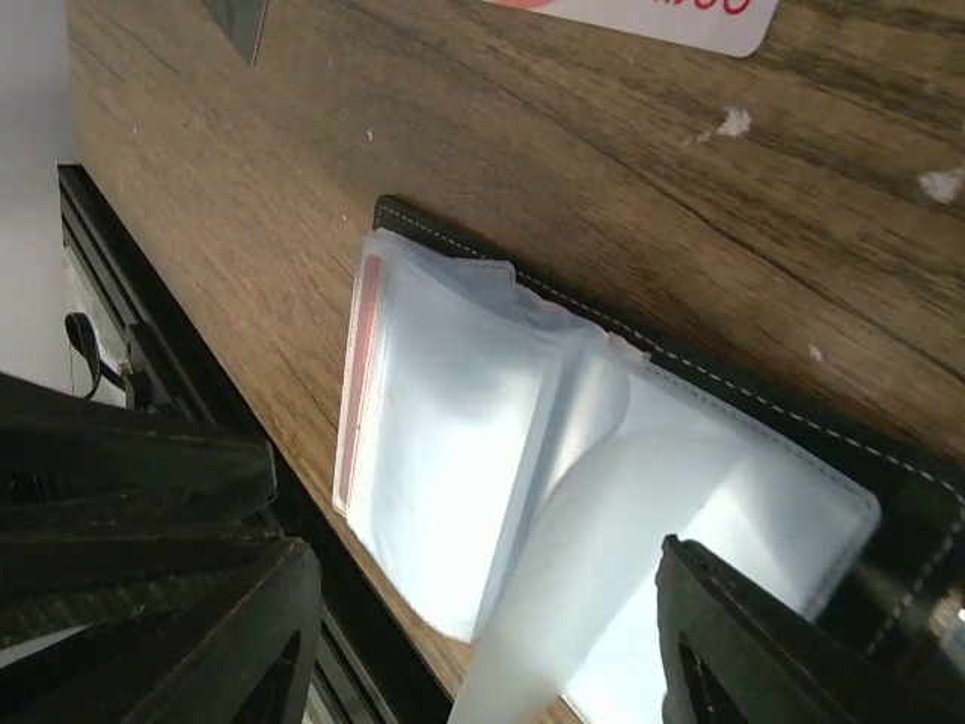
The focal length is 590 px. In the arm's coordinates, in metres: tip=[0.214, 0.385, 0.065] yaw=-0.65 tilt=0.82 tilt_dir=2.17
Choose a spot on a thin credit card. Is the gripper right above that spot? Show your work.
Thin credit card: pixel (721, 26)
Where the gripper would land: (619, 503)
Error right in the picture ≈ 0.011 m
Error up in the picture ≈ 0.090 m
Picture right, in the arm's axes = (cos(yaw), sin(yaw)) = (cos(-0.65), sin(-0.65)) = (0.796, -0.605)
Picture up, in the arm's axes = (-sin(yaw), cos(yaw)) = (0.605, 0.796)
Move = error right · picture right + error up · picture up = 0.011 · (0.796, -0.605) + 0.090 · (0.605, 0.796) = (0.063, 0.065) m
New position = tip + move = (0.214, 0.385) + (0.063, 0.065) = (0.277, 0.450) m
Distance to move = √(0.063² + 0.065²) = 0.091 m
Lined up (within 0.02 m)? 0.091 ≥ 0.02, so no
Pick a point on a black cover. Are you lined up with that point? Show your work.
Black cover: pixel (879, 611)
Where the gripper would land: (619, 503)
Error right in the picture ≈ 0.045 m
Error up in the picture ≈ -0.008 m
Picture right, in the arm's axes = (cos(yaw), sin(yaw)) = (cos(-0.65), sin(-0.65)) = (0.796, -0.605)
Picture up, in the arm's axes = (-sin(yaw), cos(yaw)) = (0.605, 0.796)
Move = error right · picture right + error up · picture up = 0.045 · (0.796, -0.605) + (-0.008) · (0.605, 0.796) = (0.031, -0.034) m
New position = tip + move = (0.214, 0.385) + (0.031, -0.034) = (0.245, 0.351) m
Distance to move = √(0.031² + (-0.034)²) = 0.046 m
Lined up (within 0.02 m)? 0.046 ≥ 0.02, so no
